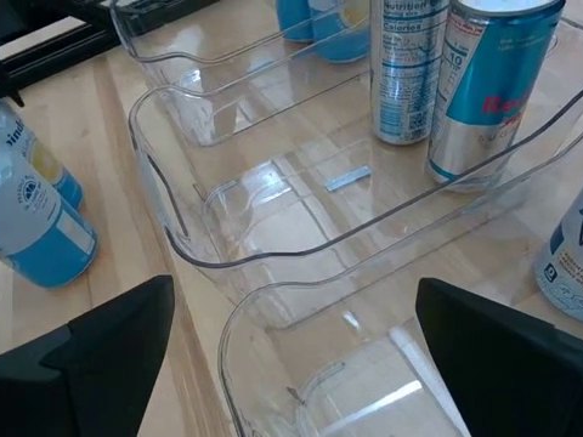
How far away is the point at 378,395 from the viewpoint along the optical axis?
0.230m

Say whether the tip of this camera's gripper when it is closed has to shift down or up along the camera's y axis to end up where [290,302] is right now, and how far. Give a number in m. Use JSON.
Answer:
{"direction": "down", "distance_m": 0.040}

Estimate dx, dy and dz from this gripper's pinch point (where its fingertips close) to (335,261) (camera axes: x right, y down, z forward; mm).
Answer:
(29, 12, 177)

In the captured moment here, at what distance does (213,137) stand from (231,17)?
0.821ft

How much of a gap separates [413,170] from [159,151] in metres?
0.247

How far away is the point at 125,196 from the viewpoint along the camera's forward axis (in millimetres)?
366

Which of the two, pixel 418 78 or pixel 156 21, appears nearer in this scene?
pixel 418 78

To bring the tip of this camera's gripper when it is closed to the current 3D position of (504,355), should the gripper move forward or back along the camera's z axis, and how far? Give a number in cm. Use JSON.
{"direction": "back", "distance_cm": 3.3}

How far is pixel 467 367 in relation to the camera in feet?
0.290

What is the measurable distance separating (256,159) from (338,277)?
0.145m

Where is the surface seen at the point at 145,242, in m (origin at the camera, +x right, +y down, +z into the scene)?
(-0.126, 0.020, 0.328)

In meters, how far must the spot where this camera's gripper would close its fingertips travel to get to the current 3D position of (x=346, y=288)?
0.170

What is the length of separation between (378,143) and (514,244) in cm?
13.4

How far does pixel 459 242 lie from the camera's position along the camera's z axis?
280mm

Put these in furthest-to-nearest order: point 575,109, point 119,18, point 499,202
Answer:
1. point 119,18
2. point 575,109
3. point 499,202

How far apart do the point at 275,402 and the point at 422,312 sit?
0.160 meters

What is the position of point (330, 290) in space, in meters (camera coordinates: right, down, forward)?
(0.027, 0.050, 0.274)

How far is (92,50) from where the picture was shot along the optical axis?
1.810 ft

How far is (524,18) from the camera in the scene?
198 mm

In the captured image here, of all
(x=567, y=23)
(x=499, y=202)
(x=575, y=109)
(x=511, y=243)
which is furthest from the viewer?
(x=567, y=23)

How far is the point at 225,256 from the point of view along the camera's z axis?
1.002ft

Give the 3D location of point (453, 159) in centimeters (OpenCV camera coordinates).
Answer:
(11.0, -4.0, 27.8)

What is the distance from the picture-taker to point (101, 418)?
66 mm

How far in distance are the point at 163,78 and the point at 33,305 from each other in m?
0.309

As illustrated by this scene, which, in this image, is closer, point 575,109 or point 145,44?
point 575,109

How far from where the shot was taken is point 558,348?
0.228 ft
